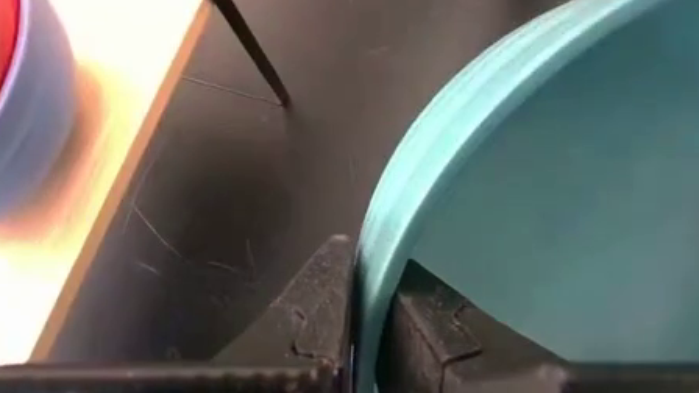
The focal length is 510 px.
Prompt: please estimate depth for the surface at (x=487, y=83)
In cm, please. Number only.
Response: 8.2

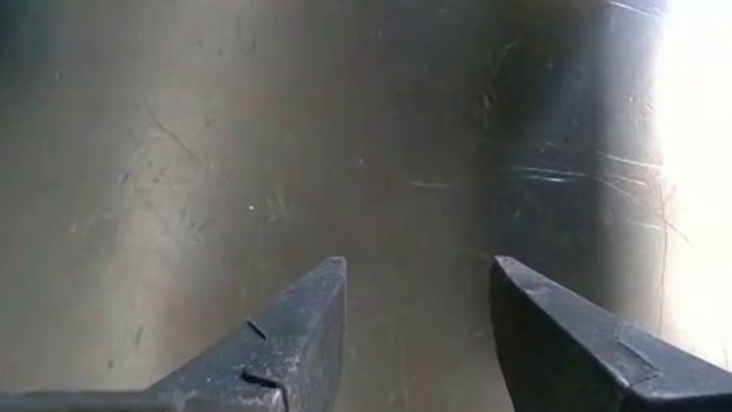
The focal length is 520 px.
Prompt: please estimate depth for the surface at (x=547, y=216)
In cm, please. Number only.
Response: 34.2

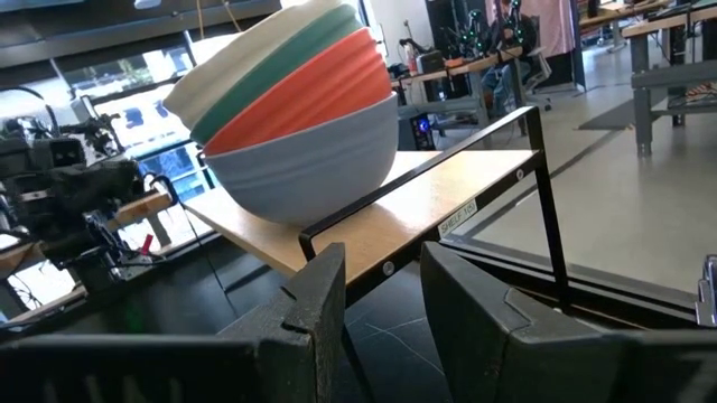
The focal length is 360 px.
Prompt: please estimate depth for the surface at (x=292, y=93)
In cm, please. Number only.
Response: 20.5

